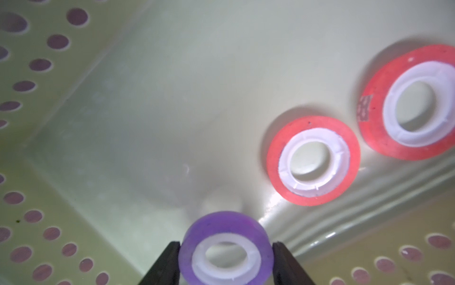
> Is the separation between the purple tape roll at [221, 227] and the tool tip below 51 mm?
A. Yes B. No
A. Yes
